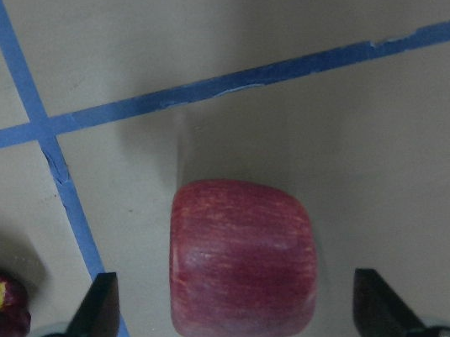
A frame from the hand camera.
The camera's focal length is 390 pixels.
From the end effector fingertips to the apple at (x=243, y=256) it is 1 cm.
